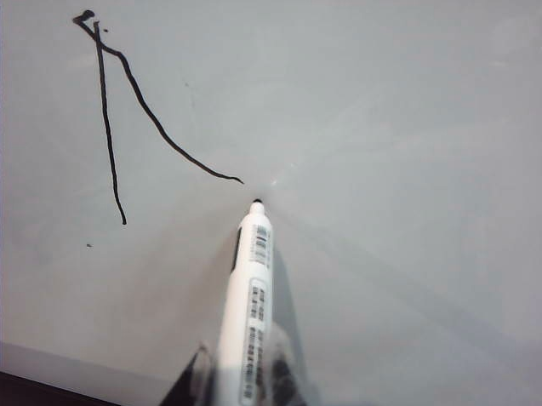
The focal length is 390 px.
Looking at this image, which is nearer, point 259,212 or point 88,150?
point 259,212

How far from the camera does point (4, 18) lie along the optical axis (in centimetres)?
18.0

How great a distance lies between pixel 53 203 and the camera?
0.244 metres

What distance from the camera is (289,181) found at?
0.173m

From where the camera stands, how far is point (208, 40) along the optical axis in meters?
0.152

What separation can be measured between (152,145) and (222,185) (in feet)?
0.130

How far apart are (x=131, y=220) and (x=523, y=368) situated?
217 mm

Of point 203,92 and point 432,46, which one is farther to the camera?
point 203,92

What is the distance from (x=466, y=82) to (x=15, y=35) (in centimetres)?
19.7

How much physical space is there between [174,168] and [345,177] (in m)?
0.085

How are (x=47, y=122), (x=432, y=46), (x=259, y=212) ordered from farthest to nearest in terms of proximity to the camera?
(x=47, y=122)
(x=259, y=212)
(x=432, y=46)

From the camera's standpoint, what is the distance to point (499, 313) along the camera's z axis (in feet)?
0.559

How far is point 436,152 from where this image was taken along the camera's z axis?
14.3cm

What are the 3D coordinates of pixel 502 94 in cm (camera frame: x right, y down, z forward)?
(7.6, -3.5, 12.6)

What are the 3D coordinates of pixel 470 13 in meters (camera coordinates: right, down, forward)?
(0.061, -0.058, 0.118)

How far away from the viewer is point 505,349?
0.590 feet

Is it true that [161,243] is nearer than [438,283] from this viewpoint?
No

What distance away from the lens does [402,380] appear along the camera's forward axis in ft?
0.715

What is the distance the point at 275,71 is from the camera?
150 millimetres

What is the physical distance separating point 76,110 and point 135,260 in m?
0.098

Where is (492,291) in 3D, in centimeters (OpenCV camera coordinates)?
(9.5, 3.8, 16.6)

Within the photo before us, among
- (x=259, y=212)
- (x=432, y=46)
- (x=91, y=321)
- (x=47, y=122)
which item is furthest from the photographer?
(x=91, y=321)

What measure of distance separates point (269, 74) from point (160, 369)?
0.265m
